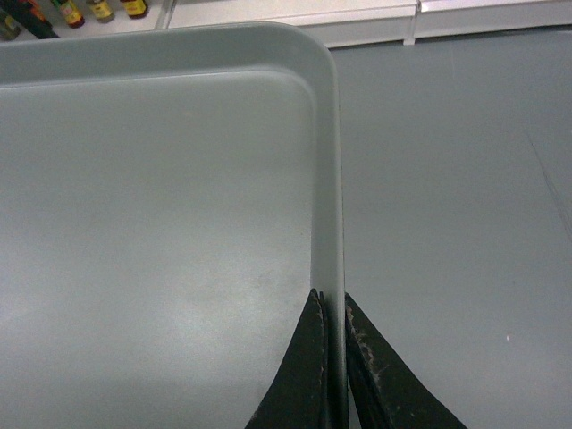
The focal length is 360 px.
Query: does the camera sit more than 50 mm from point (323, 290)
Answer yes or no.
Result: Yes
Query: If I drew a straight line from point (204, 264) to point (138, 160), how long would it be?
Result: In the real scene, point (204, 264) and point (138, 160) are separated by 53 mm, point to point.
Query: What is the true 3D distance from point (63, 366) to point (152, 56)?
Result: The direct distance between point (63, 366) and point (152, 56) works out to 119 mm.
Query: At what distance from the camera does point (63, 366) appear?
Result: The range from the camera to point (63, 366) is 102 mm.
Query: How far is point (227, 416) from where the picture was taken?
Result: From the viewpoint of this photo, point (227, 416) is 93 mm away.
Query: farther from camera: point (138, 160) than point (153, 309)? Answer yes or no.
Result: Yes
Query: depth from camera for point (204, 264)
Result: The camera sees point (204, 264) at a depth of 113 mm.
